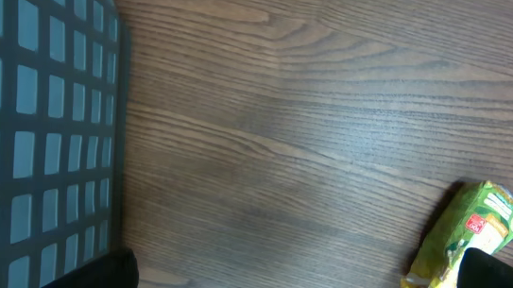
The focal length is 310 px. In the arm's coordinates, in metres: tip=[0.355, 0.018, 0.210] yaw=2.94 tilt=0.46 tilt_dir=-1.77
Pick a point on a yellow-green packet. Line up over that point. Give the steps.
Yellow-green packet: pixel (484, 218)
Spot straight below the gripper: (292, 190)
Offset right in the picture ≈ 0.164 m
Offset up in the picture ≈ -0.018 m
Picture right, in the arm's axes = (cos(yaw), sin(yaw)) = (cos(2.94), sin(2.94)) = (-0.980, 0.200)
Picture up, in the arm's axes = (-sin(yaw), cos(yaw)) = (-0.200, -0.980)
Move = offset right × picture right + offset up × picture up = 0.164 × (-0.980, 0.200) + (-0.018) × (-0.200, -0.980) = (-0.157, 0.050) m
Goal = tip + move = (0.355, 0.018) + (-0.157, 0.050) = (0.198, 0.068) m
Distance to move = √((-0.157)² + 0.050²) = 0.165 m
Lined up to begin with (within 0.02 m)? 0.165 ≥ 0.02, so no
